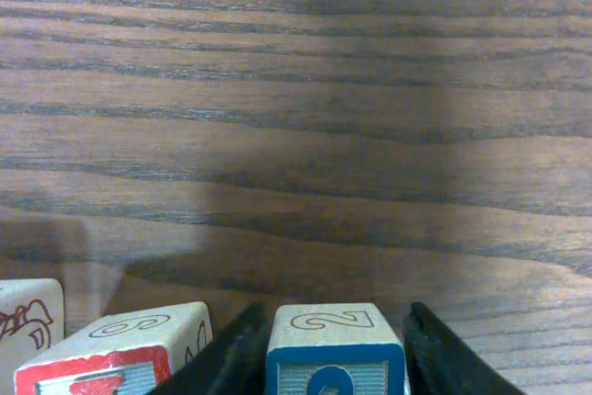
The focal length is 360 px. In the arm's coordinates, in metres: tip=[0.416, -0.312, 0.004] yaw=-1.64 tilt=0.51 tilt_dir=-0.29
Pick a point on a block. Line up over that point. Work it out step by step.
Block: pixel (334, 346)
Going straight down, the gripper lands at: (330, 323)
Offset right in the image ~ -0.001 m
Offset up in the image ~ 0.002 m
Image right, in the arm's axes = (cos(yaw), sin(yaw)) = (cos(-1.64), sin(-1.64)) = (-0.069, -0.998)
Image up, in the arm's axes = (-sin(yaw), cos(yaw)) = (0.998, -0.069)
Move = offset right * image right + offset up * image up = -0.001 * (-0.069, -0.998) + 0.002 * (0.998, -0.069) = (0.002, 0.001) m
Goal = tip + move = (0.416, -0.312) + (0.002, 0.001) = (0.418, -0.311) m
Distance to move = sqrt(0.002**2 + 0.001**2) = 0.002 m
Lined up to begin with (within 0.02 m)? 0.002 < 0.02, so yes
